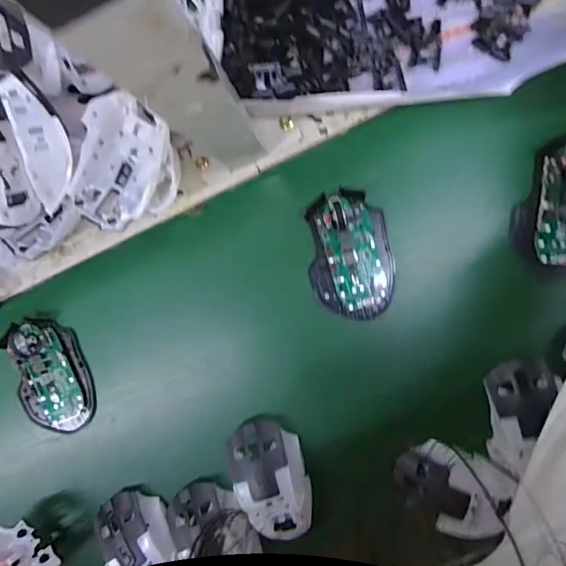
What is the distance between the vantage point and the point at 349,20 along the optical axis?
39.3 cm

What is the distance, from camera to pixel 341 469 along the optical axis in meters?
0.476

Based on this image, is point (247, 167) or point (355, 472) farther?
point (355, 472)

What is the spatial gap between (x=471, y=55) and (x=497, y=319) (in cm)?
23.1

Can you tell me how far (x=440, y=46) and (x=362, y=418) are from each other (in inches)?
14.08

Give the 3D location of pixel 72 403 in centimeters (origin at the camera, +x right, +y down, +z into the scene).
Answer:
(-20.4, 11.7, 44.8)

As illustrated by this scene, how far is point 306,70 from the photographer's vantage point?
40.0cm

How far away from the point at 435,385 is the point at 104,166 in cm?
36.7

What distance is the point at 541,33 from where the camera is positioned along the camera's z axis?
381mm

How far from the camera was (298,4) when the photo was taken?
1.293 ft

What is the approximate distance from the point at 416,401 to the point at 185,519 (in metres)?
0.247

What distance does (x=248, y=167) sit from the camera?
0.416m

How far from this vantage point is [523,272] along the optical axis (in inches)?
16.13

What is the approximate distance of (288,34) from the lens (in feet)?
1.328

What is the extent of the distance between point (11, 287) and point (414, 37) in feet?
1.419

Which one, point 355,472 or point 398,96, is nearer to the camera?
point 398,96

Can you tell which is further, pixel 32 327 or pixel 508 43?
pixel 32 327

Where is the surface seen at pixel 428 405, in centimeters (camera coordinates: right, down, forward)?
(14.4, 12.2, 45.8)

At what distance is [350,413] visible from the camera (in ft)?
1.607

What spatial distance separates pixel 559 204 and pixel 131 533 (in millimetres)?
481

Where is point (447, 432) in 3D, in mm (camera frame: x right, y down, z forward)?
(157, 143, 442)
